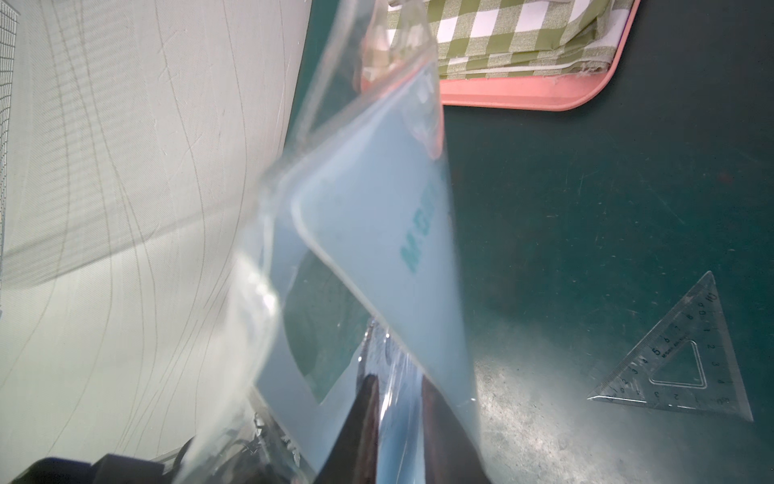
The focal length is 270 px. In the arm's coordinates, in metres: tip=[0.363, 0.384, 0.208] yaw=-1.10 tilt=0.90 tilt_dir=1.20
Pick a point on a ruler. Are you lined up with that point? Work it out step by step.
Ruler: pixel (691, 328)
Where the gripper would land, going straight down: (536, 326)
Gap right in the image ≈ 0.095 m
Gap up in the image ≈ 0.006 m
Image right, in the arm's axes = (cos(yaw), sin(yaw)) = (cos(-1.10), sin(-1.10)) = (0.454, -0.891)
Image up, in the arm's axes = (-sin(yaw), cos(yaw)) = (0.891, 0.454)
Move = gap right × image right + gap up × image up = 0.095 × (0.454, -0.891) + 0.006 × (0.891, 0.454) = (0.048, -0.082) m
Goal = tip + move = (0.363, 0.384) + (0.048, -0.082) = (0.411, 0.302) m
Distance to move = √(0.048² + (-0.082)²) = 0.095 m
Lined up (within 0.02 m)? 0.095 ≥ 0.02, so no
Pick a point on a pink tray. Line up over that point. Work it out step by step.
Pink tray: pixel (557, 93)
Where the gripper would land, going straight down: (536, 326)
Gap right in the image ≈ 0.033 m
Gap up in the image ≈ 0.188 m
Image right, in the arm's axes = (cos(yaw), sin(yaw)) = (cos(-1.10), sin(-1.10)) = (0.454, -0.891)
Image up, in the arm's axes = (-sin(yaw), cos(yaw)) = (0.891, 0.454)
Move = gap right × image right + gap up × image up = 0.033 × (0.454, -0.891) + 0.188 × (0.891, 0.454) = (0.182, 0.056) m
Goal = tip + move = (0.363, 0.384) + (0.182, 0.056) = (0.545, 0.440) m
Distance to move = √(0.182² + 0.056²) = 0.190 m
Lined up before the move (within 0.02 m)? 0.190 ≥ 0.02, so no
